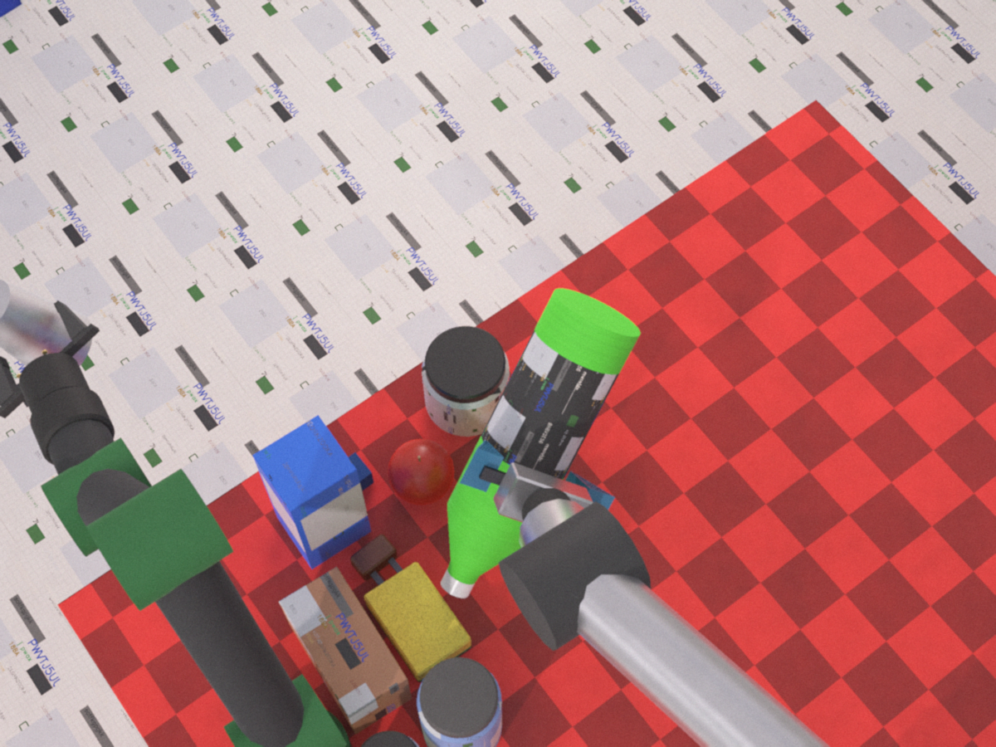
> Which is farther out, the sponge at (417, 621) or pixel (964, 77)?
pixel (964, 77)
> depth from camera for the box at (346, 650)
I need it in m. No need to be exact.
1.4 meters
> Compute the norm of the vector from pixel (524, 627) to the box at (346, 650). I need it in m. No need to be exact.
0.2 meters
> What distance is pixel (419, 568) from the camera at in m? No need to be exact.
1.5 meters
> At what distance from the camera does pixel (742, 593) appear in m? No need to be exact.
1.5 meters
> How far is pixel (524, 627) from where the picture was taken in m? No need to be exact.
1.5 meters
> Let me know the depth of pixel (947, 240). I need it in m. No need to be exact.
1.6 meters
